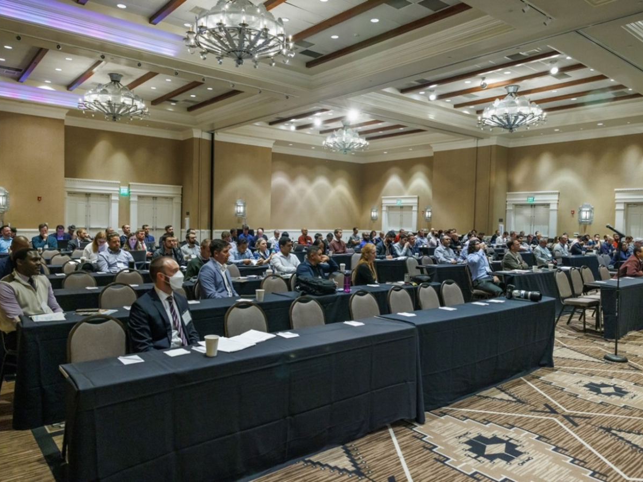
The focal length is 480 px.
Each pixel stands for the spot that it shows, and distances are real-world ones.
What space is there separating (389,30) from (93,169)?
37.8 ft

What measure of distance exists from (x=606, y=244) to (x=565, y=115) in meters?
4.53

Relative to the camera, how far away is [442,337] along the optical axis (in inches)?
166

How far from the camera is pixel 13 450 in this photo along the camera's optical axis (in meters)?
3.38

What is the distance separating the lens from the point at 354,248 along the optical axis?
15.6 m

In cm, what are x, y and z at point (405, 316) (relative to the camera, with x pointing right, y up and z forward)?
(78, -69, 441)

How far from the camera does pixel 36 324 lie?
151 inches

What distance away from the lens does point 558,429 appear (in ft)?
12.9

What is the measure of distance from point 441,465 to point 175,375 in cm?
194

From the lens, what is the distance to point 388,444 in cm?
357

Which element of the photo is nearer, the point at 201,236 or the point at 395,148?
the point at 201,236

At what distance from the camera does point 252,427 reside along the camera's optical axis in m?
2.95

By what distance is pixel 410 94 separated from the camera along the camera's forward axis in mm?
13881

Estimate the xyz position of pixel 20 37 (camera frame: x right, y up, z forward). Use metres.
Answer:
(-5.37, 3.64, 8.47)

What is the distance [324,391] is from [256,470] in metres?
0.66

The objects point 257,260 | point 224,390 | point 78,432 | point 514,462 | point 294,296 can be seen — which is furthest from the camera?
point 257,260

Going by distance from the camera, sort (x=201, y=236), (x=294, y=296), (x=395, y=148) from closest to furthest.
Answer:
1. (x=294, y=296)
2. (x=201, y=236)
3. (x=395, y=148)

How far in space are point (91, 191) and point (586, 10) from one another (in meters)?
15.0

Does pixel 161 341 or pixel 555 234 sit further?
pixel 555 234

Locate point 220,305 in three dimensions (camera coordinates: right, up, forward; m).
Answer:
(-1.06, -0.67, 4.98)

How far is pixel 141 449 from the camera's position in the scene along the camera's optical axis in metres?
2.50

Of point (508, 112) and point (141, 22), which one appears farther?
point (508, 112)

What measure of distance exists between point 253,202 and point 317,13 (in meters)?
10.8
